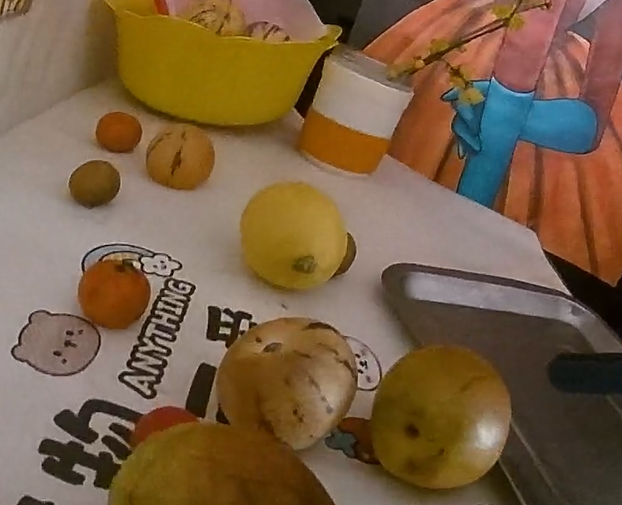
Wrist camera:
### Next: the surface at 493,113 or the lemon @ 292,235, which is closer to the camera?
the lemon @ 292,235

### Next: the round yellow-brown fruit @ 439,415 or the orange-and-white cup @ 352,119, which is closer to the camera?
the round yellow-brown fruit

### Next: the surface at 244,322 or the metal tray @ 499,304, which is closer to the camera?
the surface at 244,322

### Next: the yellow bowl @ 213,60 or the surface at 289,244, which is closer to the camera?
the surface at 289,244

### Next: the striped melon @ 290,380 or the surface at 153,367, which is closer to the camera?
the striped melon @ 290,380

